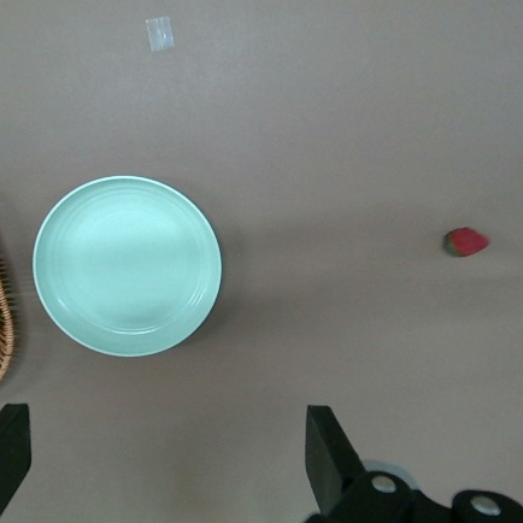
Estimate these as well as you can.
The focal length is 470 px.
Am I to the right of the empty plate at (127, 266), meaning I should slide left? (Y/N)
Y
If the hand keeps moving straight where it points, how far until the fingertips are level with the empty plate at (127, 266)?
Around 35.1 cm to go.
